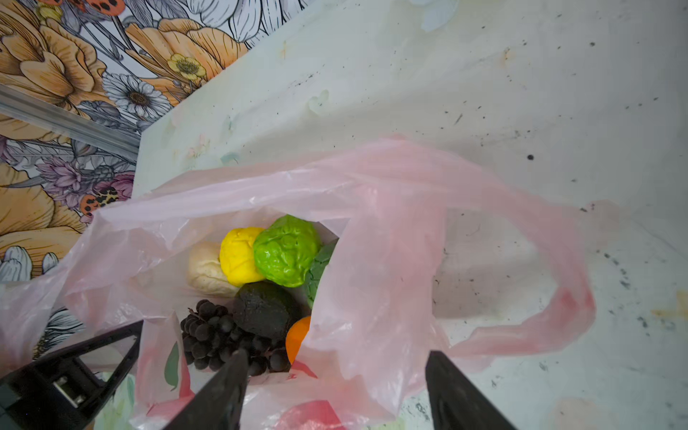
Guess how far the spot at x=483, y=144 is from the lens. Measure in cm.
Roughly 21.2 centimeters from the viewpoint.
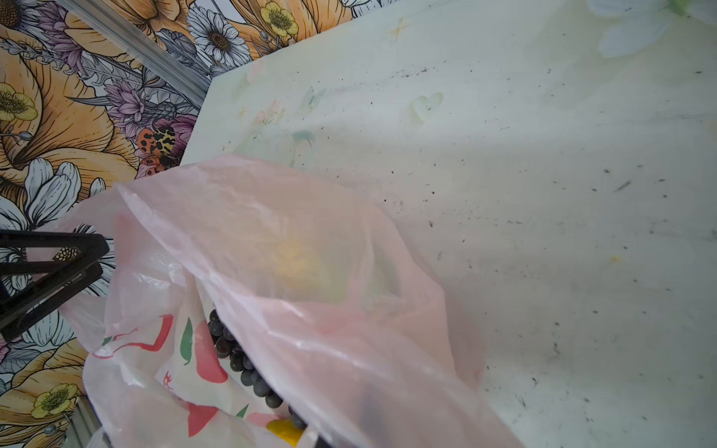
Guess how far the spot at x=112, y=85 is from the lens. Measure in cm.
Roughly 54.5 centimeters from the viewpoint.
